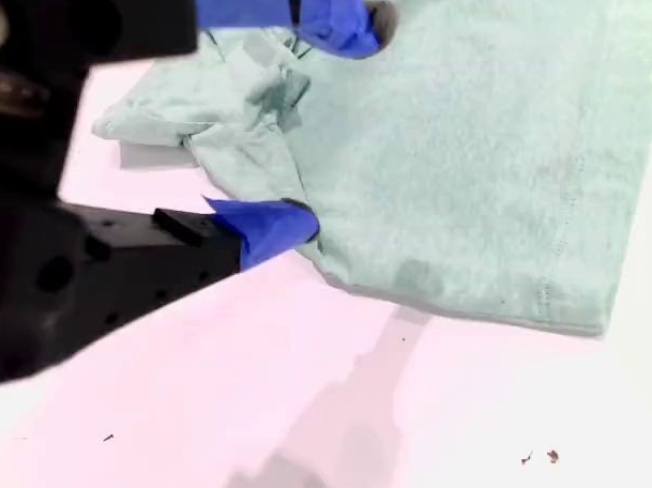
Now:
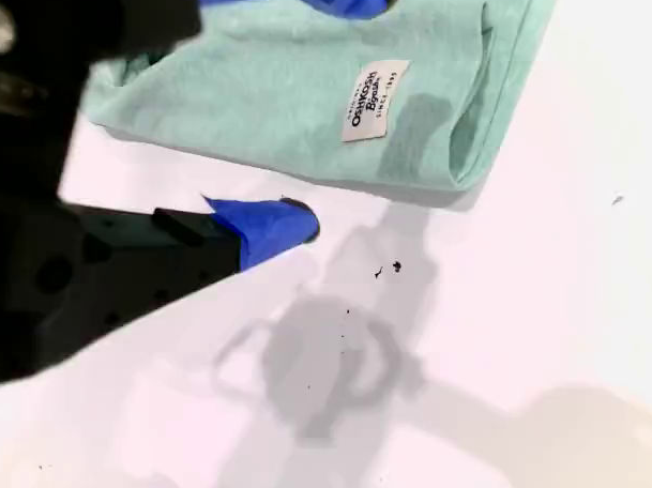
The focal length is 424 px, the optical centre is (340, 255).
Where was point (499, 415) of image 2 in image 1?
out of view
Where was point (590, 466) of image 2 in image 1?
out of view
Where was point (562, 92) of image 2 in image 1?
out of view
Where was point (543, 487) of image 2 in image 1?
out of view
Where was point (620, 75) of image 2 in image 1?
out of view
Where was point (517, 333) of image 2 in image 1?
out of view
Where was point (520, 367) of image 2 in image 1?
out of view
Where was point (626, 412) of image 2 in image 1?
out of view
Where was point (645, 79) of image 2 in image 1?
out of view
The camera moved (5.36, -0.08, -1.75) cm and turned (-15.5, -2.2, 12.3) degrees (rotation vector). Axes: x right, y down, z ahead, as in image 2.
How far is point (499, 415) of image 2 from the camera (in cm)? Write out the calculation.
Same point in image 1: out of view, so can't triangulate
Depth ≈ 10.9 cm
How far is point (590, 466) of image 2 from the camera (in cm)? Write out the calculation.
Same point in image 1: out of view, so can't triangulate
Depth ≈ 9.6 cm
